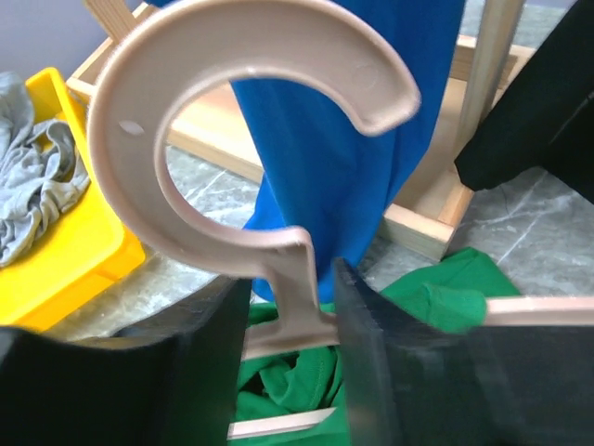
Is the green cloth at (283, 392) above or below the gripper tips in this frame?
The green cloth at (283, 392) appears below the gripper tips in the frame.
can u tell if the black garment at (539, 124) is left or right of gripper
Right, as far as I can tell.
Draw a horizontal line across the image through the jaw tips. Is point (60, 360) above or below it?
Point (60, 360) appears below the jaw tips in the image.
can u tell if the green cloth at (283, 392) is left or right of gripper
Left, as far as I can tell.
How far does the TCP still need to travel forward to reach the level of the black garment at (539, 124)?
13.8 centimetres or so.
